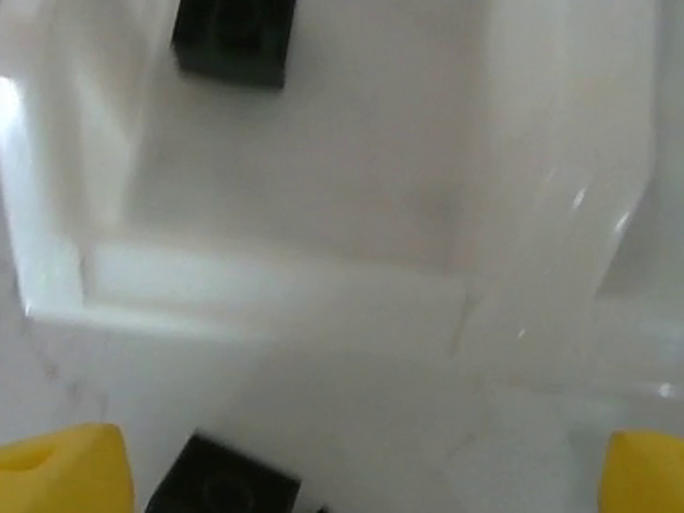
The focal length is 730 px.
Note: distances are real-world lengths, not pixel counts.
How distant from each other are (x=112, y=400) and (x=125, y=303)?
0.136ft

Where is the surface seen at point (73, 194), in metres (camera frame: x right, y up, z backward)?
(-0.061, 0.014, -0.165)

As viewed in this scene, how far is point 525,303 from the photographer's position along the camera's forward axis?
0.167m

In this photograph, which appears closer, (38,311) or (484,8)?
(38,311)

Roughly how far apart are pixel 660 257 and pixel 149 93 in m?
0.164

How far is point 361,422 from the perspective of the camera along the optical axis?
20.8cm

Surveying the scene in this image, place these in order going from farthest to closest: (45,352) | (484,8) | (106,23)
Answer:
1. (484,8)
2. (45,352)
3. (106,23)

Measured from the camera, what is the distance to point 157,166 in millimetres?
216

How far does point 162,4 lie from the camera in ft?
0.726

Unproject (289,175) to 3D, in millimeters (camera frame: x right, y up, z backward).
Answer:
(-16, 24, -219)

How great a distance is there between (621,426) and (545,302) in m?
0.072

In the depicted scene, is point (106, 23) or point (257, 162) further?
point (257, 162)

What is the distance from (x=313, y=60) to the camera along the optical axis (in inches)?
8.91

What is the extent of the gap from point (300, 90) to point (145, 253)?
0.268 feet

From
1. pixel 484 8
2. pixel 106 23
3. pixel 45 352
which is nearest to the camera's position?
pixel 106 23

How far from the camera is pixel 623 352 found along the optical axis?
6.96 inches

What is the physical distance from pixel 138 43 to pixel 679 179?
0.170 metres

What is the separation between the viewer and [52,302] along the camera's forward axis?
0.572 ft

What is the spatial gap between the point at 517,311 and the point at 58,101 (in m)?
0.111

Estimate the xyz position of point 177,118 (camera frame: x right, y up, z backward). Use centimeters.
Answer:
(-4.9, 4.2, -21.9)

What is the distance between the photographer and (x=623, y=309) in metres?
0.172

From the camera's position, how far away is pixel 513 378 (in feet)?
0.704

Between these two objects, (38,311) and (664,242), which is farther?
(664,242)
